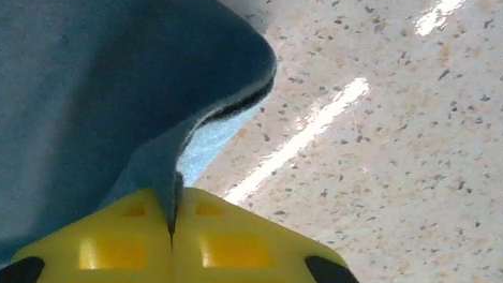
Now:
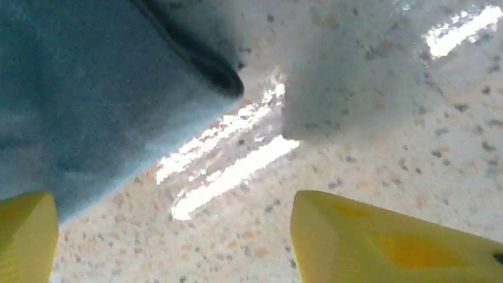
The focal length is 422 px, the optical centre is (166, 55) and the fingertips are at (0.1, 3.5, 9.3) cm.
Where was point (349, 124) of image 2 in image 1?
[274, 10]
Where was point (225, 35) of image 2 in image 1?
out of view
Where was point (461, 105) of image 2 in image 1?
out of view
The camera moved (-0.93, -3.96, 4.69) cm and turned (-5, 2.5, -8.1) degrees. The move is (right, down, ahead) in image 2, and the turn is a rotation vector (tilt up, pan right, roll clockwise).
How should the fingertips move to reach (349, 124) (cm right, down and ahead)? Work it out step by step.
In image 1: (274, 10)
Lens distortion: small
Corrected for the turn = (274, 10) rotated by (5, -2.5, 8.1) degrees = (264, -12)
Shift in y = -12 - 124 = -136 px
Pixels from centre = -12 - 55 = -67 px
Depth = (focal length * move down - pixels from centre * move ahead) / shift = (422 * (-3.96) - (-67) * 4.69) / (-136) = (-1671.12 - (-314.23)) / (-136) = -1356.89 / (-136) = 10.0 cm
Right of the camera = (x - centre x) * depth / focal length = (349 - 166) * 10.0 / 422 = 4.3 cm
Down from the camera = (y - centre y) * depth / focal length = (124 - 55) * 10.0 / 422 = 1.6 cm
Offset = (right, down, depth) - fingertips = (4.3, 1.6, 10.0) - (0.1, 3.5, 9.3) = (4.2, -1.9, 0.7) cm
If I closed now, would that point be between the fingertips? maybe
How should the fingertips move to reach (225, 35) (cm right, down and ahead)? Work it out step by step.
In image 1: out of view, so can't triangulate
Estimated depth ≈ 9.2 cm
Right of the camera = (x - centre x) * depth / focal length = (225 - 166) * 9.2 / 422 = 1.3 cm
Down from the camera = (y - centre y) * depth / focal length = (35 - 55) * 9.2 / 422 = -0.4 cm
Offset = (right, down, depth) - fingertips = (1.3, -0.4, 9.2) - (0.1, 3.5, 9.3) = (1.2, -3.9, -0.1) cm
If I closed now, would that point be between the fingertips? no
